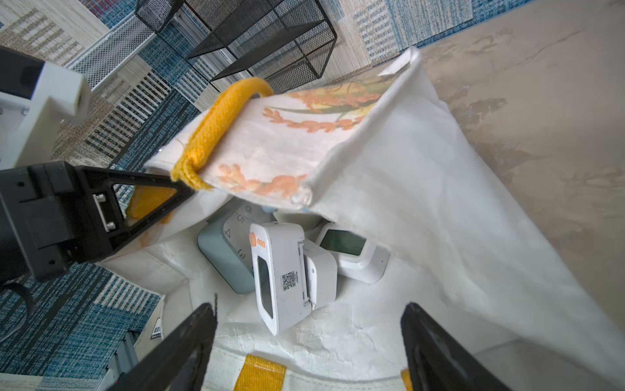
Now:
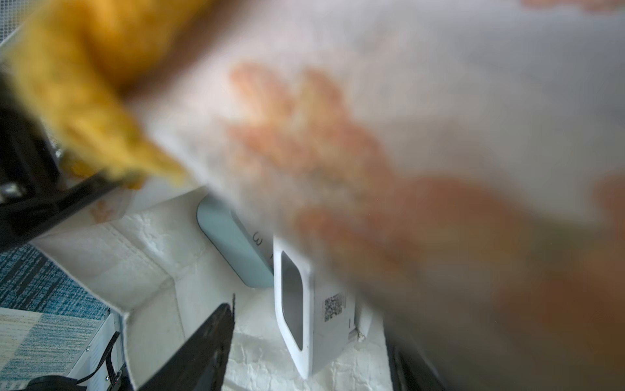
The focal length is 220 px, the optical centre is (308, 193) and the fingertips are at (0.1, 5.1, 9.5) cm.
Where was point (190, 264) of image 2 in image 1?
[197, 271]
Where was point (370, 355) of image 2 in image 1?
[323, 320]
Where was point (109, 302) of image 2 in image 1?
[152, 290]
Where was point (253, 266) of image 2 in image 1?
[238, 272]
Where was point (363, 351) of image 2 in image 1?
[318, 319]
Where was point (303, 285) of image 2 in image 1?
[268, 269]
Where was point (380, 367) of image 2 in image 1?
[328, 324]
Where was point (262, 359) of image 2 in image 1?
[248, 332]
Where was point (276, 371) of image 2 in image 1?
[257, 337]
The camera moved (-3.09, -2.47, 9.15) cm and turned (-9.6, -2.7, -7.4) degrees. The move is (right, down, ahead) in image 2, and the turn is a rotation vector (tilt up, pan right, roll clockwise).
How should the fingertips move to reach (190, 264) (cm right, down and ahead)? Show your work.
Same point in image 1: (197, 271)
Lens distortion: small
Corrected for the turn = (197, 271) rotated by (9.6, 2.7, 7.4) degrees = (207, 217)
Disparity in y = 217 - 264 = -47 px
Pixels from centre = 217 - 193 = 24 px
Depth = (focal length * move down - pixels from centre * move ahead) / disparity = (220 * (-2.47) - 24 * 9.15) / (-47) = (-543.4 - 219.6) / (-47) = -763 / (-47) = 16.2 cm
Right of the camera: about -8.7 cm
Down from the camera: about 4.9 cm
From the fingertips = (right, down, depth) - fingertips = (-8.7, 4.9, 16.2) - (0.1, 5.1, 9.5) = (-8.8, -0.2, 6.7) cm
Between the fingers? no
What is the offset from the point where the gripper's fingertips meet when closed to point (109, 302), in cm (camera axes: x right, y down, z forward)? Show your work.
Same point in image 1: (152, 290)
Lens distortion: small
Corrected for the turn = (152, 290) rotated by (9.6, 2.7, 7.4) degrees = (166, 228)
Disparity in y = 228 - 302 = -74 px
Pixels from centre = 228 - 193 = 35 px
Depth = (focal length * move down - pixels from centre * move ahead) / disparity = (220 * (-2.47) - 35 * 9.15) / (-74) = (-543.4 - 320.25) / (-74) = -863.65 / (-74) = 11.7 cm
Right of the camera: about -10.6 cm
Down from the camera: about 5.4 cm
From the fingertips = (right, down, depth) - fingertips = (-10.6, 5.4, 11.7) - (0.1, 5.1, 9.5) = (-10.7, 0.3, 2.2) cm
Between the fingers? no
